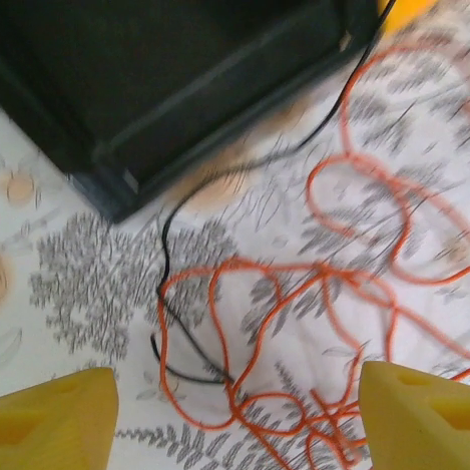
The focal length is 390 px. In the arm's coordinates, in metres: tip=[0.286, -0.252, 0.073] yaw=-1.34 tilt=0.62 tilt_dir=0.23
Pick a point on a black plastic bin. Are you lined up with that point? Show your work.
Black plastic bin: pixel (155, 81)
Going straight down, the gripper lands at: (235, 354)
Gap right in the image ≈ -0.031 m
Gap up in the image ≈ 0.115 m
Image right, in the arm's axes = (cos(yaw), sin(yaw)) = (cos(-1.34), sin(-1.34)) = (0.229, -0.973)
Image up, in the arm's axes = (-sin(yaw), cos(yaw)) = (0.973, 0.229)
Move = gap right × image right + gap up × image up = -0.031 × (0.229, -0.973) + 0.115 × (0.973, 0.229) = (0.105, 0.056) m
New position = tip + move = (0.286, -0.252) + (0.105, 0.056) = (0.391, -0.196) m
Distance to move = √(0.105² + 0.056²) = 0.119 m
Lined up (within 0.02 m)? 0.119 ≥ 0.02, so no
